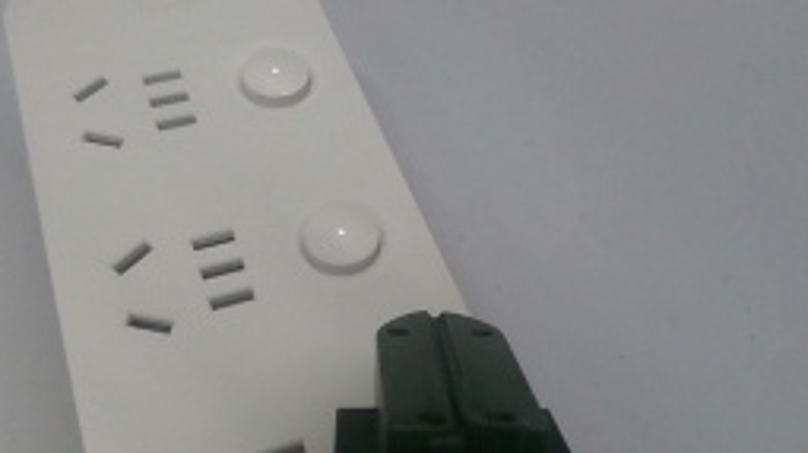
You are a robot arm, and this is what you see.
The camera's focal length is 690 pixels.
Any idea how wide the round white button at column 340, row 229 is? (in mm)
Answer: roughly 14 millimeters
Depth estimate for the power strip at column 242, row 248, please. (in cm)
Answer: roughly 12.3 centimeters
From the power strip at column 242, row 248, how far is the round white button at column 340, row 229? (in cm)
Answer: roughly 1.8 centimeters
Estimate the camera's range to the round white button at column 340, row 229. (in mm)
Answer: roughly 124 millimeters
